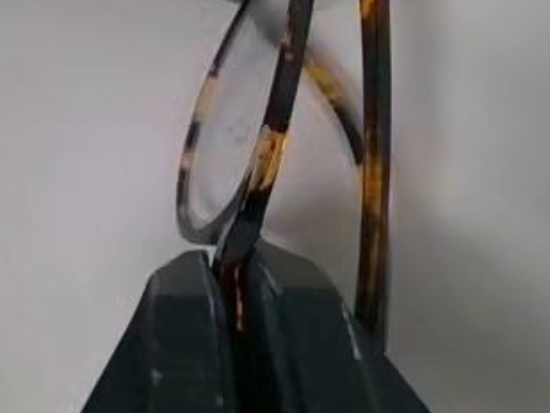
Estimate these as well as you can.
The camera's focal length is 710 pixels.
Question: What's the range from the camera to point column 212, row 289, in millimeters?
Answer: 80 mm

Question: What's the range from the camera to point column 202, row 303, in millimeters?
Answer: 77 mm

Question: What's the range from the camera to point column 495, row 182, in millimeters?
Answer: 120 mm

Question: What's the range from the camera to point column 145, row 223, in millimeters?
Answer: 136 mm

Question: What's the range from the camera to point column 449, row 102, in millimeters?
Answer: 126 mm

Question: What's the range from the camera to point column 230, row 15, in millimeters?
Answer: 147 mm

